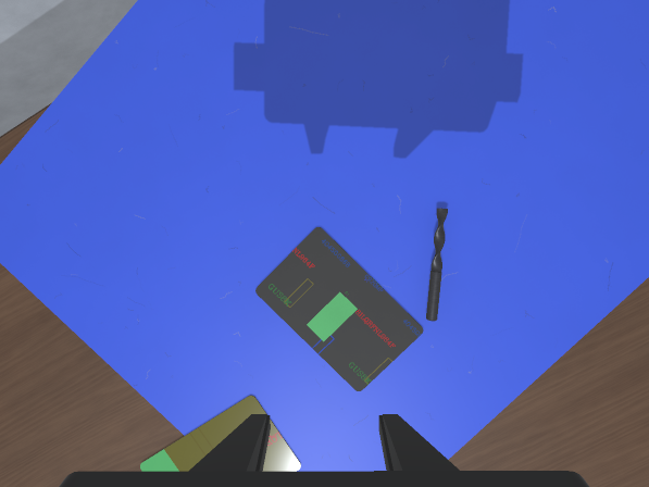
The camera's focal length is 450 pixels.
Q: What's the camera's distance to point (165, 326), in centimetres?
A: It's about 26.5 centimeters away.
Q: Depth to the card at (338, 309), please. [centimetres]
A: 25.7 centimeters from the camera.
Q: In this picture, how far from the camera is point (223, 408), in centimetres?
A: Approximately 26.9 centimeters.
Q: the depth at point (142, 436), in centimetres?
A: 27.4 centimeters, roughly.
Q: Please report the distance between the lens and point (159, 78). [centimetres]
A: Approximately 25.0 centimeters.
